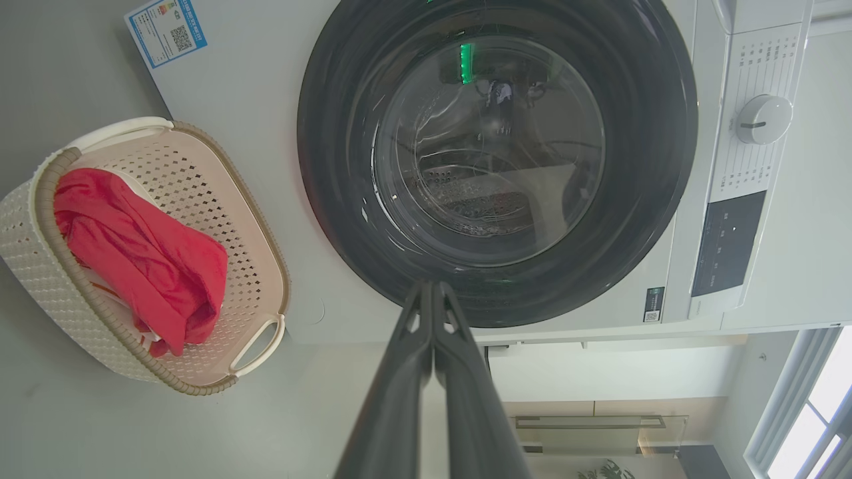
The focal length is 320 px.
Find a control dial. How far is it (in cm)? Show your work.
Position in the image: (764, 119)
Edge pixels: (758, 145), (768, 94)
Size in pixels = sqrt((768 - 758)^2 + (145 - 94)^2) = 52 px
True size ≈ 5.8 cm
Distance from the camera = focal length * true size / size in pixels = 320 * 5.8 / 52 = 35.7 cm
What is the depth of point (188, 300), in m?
0.390
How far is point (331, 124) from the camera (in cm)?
42.1
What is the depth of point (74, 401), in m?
0.337
